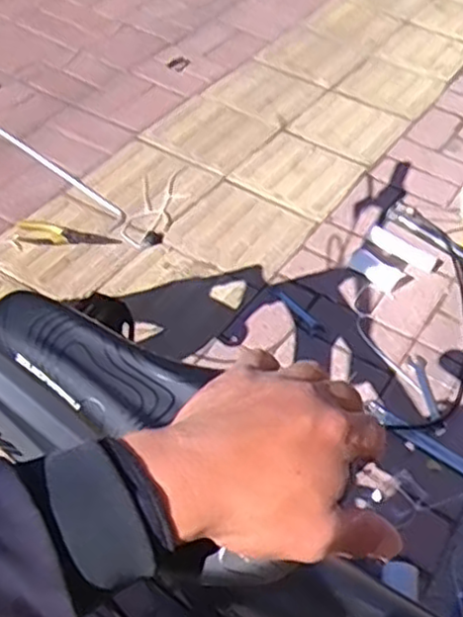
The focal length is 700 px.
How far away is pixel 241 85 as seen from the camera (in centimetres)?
175.2

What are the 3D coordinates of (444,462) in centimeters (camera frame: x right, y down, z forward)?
(34.0, 24.5, 108.9)

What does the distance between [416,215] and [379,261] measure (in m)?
0.168

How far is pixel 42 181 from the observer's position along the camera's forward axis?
1547 millimetres

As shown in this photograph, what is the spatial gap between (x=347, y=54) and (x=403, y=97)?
231 mm

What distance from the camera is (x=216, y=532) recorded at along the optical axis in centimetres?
33.2

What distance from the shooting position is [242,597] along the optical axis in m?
0.543

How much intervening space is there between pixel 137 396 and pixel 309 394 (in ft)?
0.364

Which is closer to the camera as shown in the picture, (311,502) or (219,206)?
(311,502)

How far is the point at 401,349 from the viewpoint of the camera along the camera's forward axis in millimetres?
1245

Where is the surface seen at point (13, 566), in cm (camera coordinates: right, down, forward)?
(-8.8, 10.5, 28.5)

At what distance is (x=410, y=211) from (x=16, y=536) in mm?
1299

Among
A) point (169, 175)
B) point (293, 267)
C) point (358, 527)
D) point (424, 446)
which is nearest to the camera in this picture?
point (358, 527)

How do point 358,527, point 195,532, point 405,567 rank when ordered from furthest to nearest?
point 405,567 > point 358,527 > point 195,532

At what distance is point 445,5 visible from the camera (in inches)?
81.22

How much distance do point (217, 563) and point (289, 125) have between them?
1.387 metres

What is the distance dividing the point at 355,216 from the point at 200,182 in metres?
0.337

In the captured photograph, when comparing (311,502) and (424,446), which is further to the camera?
(424,446)

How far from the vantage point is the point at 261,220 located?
4.730ft

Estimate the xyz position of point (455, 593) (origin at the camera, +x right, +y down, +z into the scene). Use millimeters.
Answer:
(315, 401, 951)

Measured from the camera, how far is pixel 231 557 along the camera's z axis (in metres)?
0.370

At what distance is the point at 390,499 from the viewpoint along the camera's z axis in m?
1.028

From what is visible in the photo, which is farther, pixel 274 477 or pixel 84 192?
pixel 84 192
